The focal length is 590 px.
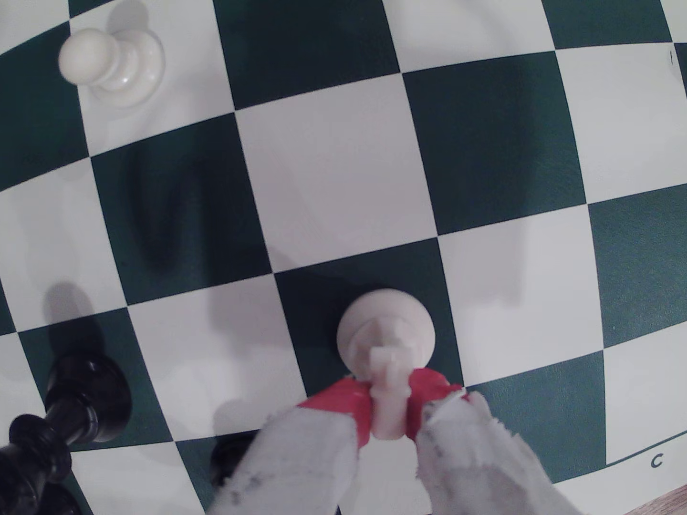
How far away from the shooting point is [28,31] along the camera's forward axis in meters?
0.118

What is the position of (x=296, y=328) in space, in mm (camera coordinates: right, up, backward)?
(-10, -16, -132)

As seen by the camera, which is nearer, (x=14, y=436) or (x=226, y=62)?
(x=14, y=436)

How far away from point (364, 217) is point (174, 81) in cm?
5.3

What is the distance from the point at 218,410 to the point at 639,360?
0.352ft

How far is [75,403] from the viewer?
11.9cm

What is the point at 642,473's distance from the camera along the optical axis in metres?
0.140

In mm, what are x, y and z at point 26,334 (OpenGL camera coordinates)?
(-84, -20, -133)

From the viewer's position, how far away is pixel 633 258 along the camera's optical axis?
128 mm

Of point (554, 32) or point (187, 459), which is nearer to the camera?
point (554, 32)

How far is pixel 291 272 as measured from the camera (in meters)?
0.129

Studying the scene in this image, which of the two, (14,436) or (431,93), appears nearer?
(14,436)

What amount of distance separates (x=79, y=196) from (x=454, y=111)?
8.8cm

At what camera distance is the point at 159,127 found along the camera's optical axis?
12.4 centimetres

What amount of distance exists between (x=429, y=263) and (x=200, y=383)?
61mm

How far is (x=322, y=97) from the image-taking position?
12.2cm

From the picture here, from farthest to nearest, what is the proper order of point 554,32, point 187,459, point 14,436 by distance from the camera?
point 187,459 > point 554,32 > point 14,436

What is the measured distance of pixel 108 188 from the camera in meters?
0.126

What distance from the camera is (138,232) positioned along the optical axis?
128 mm

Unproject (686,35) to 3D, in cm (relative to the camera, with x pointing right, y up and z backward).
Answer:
(8.9, 5.9, -11.6)

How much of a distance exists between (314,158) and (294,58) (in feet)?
0.074

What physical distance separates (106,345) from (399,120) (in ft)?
0.287

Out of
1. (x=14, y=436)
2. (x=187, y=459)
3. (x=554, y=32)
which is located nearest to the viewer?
(x=14, y=436)
